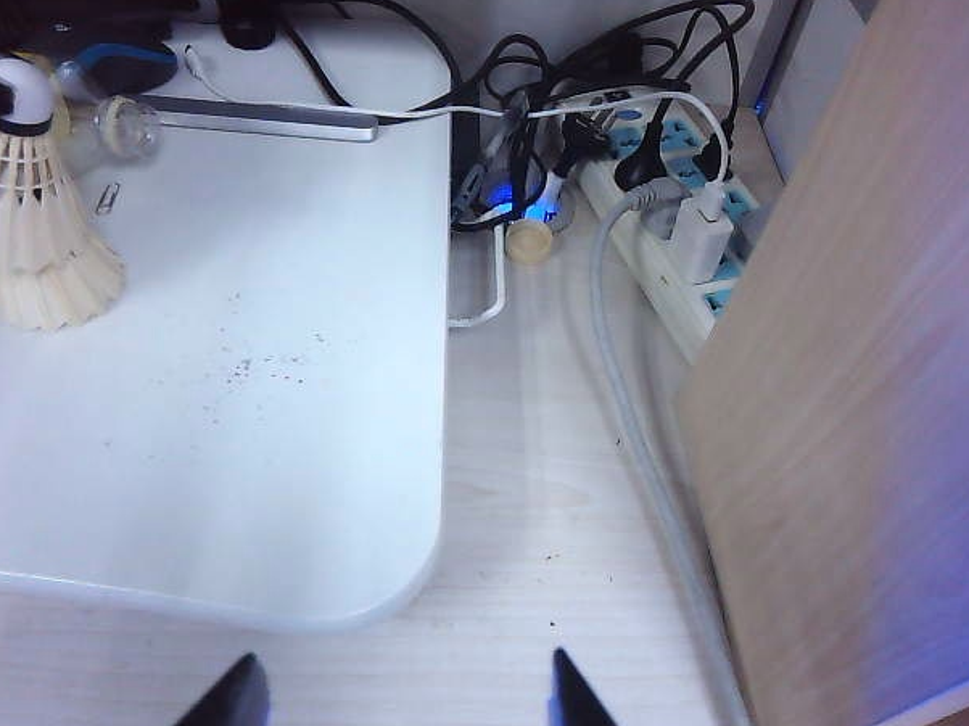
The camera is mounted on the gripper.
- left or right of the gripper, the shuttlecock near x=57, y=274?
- Left
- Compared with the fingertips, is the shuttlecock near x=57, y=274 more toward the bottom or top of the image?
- Top
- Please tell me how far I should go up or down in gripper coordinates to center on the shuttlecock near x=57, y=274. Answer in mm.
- 56 mm down
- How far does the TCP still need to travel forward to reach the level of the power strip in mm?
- ~340 mm
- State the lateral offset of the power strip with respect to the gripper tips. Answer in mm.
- 127 mm right
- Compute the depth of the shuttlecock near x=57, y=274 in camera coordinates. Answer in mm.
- ~341 mm
